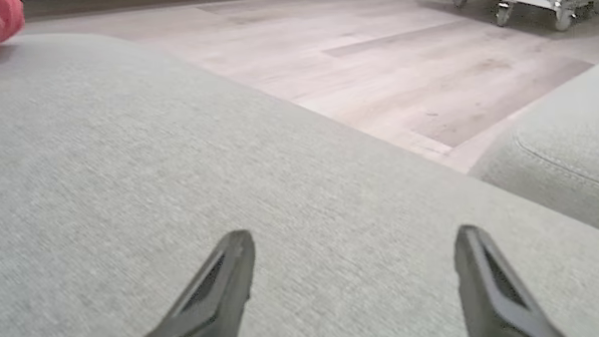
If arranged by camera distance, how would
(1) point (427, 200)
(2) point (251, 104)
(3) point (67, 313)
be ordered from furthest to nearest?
(2) point (251, 104)
(1) point (427, 200)
(3) point (67, 313)

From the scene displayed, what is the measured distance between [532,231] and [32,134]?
0.924ft

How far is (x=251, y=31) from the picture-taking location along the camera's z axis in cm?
198.1

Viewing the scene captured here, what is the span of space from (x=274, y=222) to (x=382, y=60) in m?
1.636

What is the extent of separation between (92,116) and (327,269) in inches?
7.90

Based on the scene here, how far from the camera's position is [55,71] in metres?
0.405

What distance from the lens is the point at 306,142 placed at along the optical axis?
324mm

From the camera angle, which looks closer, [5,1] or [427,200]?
[427,200]

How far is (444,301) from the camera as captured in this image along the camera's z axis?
18.6cm

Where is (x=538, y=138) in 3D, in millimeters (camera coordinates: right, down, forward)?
(228, -29, 457)

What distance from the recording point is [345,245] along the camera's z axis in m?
0.215

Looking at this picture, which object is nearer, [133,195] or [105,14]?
[133,195]

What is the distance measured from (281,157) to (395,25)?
6.924 feet

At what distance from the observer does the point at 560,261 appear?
0.728ft

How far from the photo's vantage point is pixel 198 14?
213.6cm

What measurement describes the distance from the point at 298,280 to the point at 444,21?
244.6 cm

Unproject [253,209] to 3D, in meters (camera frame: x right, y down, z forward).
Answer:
(-0.021, 0.019, 0.236)

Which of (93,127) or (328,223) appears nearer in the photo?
(328,223)

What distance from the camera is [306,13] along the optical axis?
229.1 cm

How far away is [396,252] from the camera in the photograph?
0.699 feet

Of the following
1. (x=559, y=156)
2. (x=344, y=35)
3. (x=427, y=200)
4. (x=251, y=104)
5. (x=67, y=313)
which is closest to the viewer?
(x=67, y=313)

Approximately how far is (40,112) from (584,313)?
32.4cm

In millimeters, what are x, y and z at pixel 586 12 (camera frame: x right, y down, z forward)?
(1644, -900, 2749)
